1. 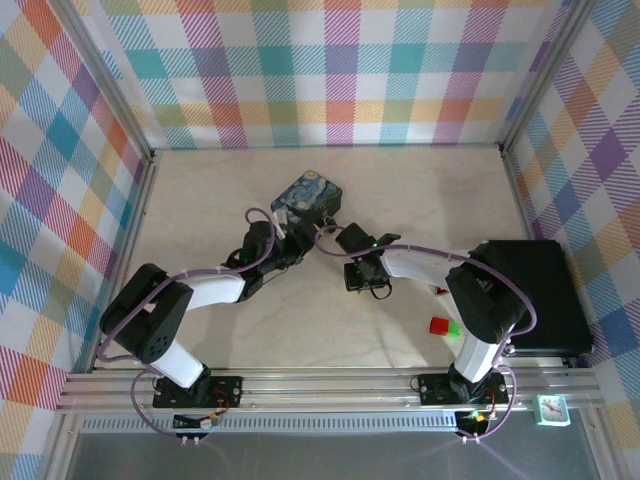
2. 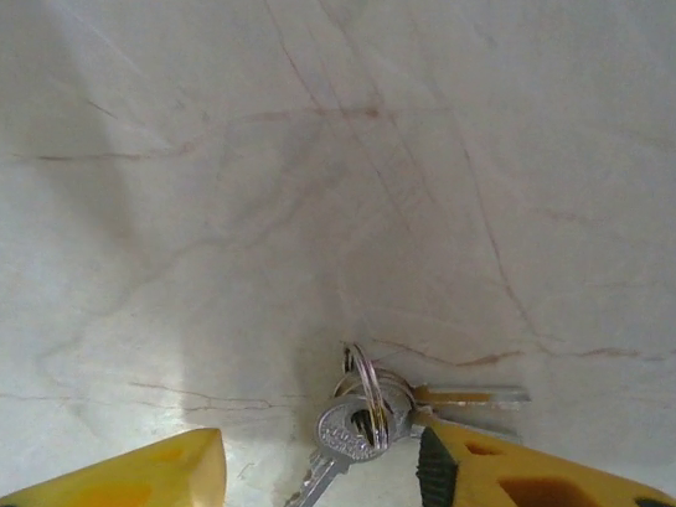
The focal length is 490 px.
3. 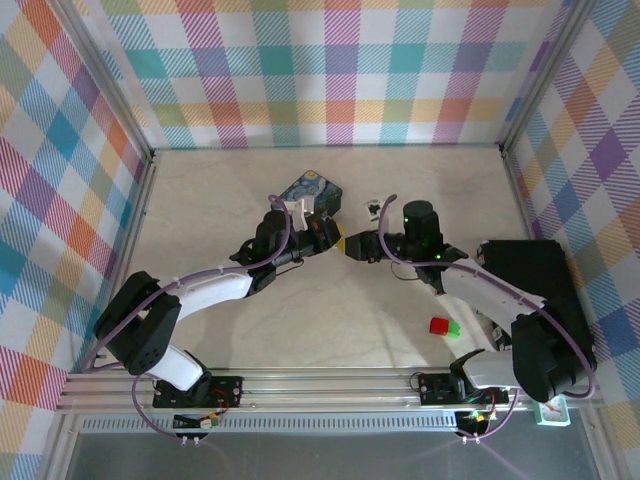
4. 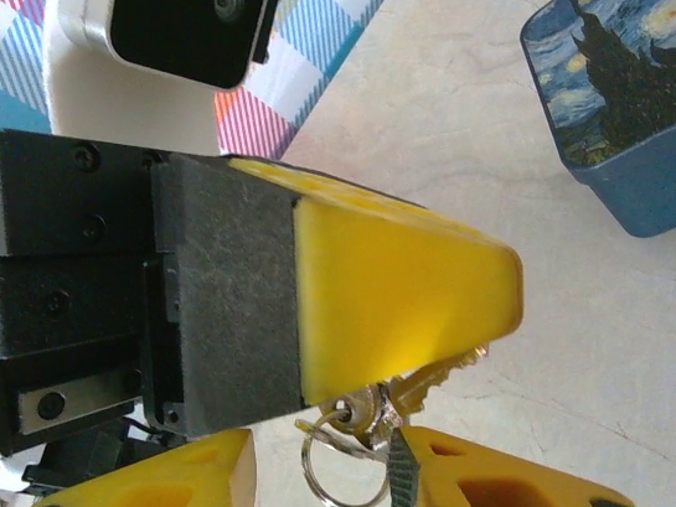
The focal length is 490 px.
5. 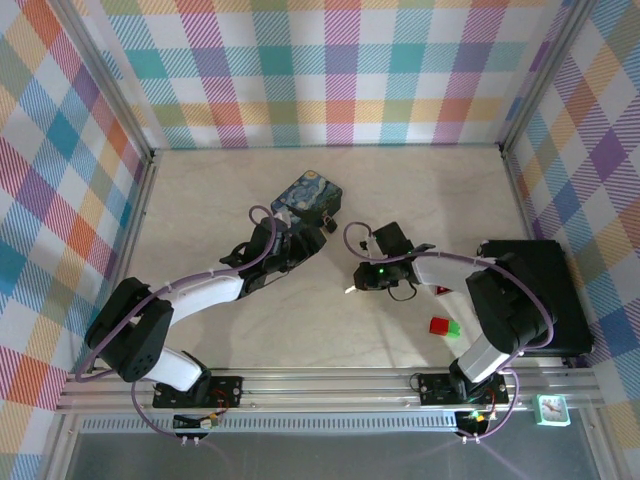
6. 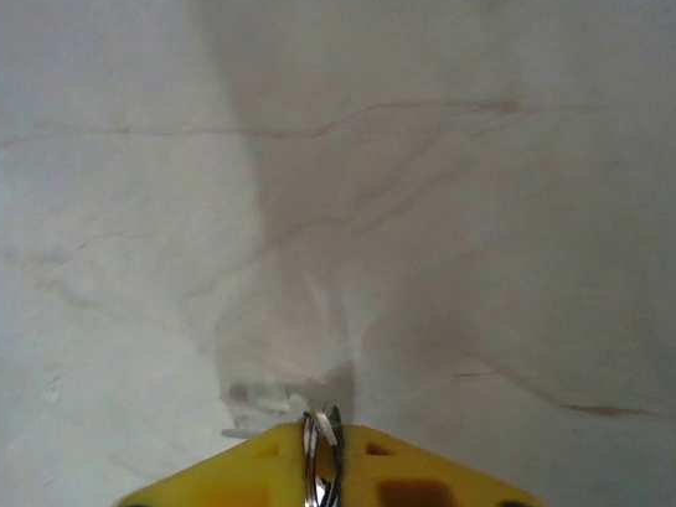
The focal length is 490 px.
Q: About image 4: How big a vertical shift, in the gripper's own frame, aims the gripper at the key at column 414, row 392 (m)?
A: up by 0.006 m
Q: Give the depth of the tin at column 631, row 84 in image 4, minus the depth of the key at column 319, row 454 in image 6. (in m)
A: 0.126 m
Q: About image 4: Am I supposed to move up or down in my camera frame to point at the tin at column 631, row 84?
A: up
